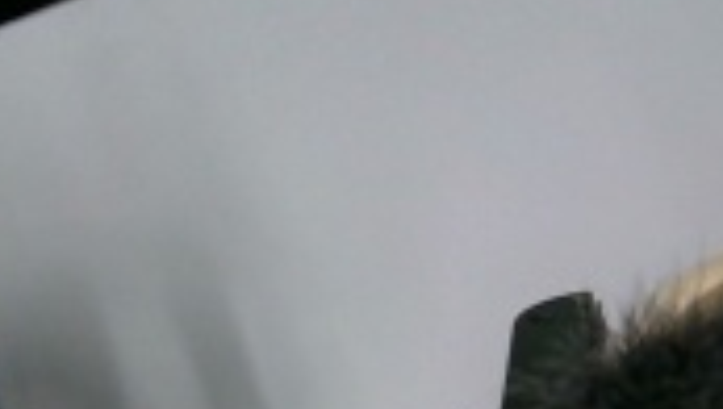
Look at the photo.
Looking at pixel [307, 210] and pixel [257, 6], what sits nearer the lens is pixel [307, 210].
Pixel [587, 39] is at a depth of forty-one centimetres.
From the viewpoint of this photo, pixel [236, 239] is forty-one centimetres away.
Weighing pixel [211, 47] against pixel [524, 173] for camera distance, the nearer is pixel [524, 173].
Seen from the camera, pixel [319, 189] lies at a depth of forty-one centimetres.
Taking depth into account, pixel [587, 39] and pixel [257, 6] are sixteen centimetres apart.
